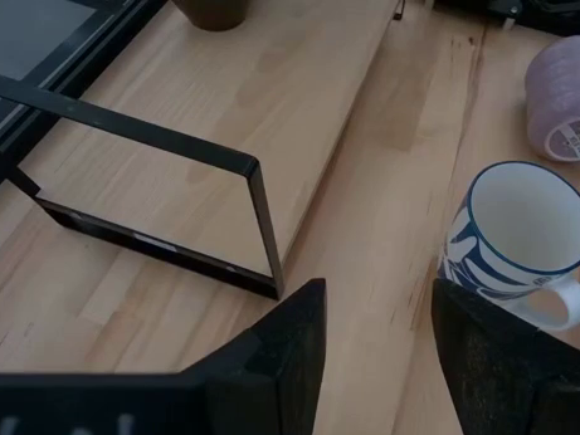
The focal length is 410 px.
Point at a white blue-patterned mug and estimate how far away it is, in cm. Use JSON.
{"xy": [520, 240], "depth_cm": 25.5}
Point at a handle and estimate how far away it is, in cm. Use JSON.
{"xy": [565, 287], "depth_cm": 25.0}
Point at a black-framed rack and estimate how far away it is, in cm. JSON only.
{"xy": [128, 127], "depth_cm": 17.8}
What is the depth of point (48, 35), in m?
0.479
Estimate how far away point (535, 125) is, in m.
0.402
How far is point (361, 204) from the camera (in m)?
0.383
